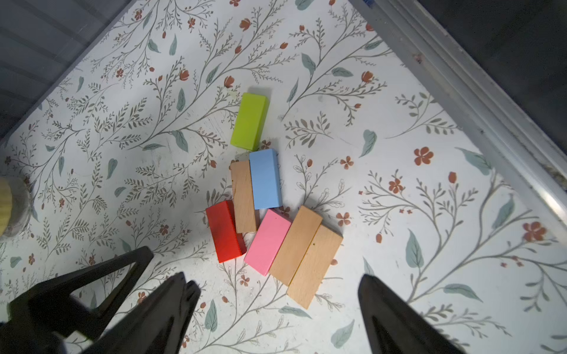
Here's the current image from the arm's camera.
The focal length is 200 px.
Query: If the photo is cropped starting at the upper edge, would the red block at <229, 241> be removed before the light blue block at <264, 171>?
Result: no
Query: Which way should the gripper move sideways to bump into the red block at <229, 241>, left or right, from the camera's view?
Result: left
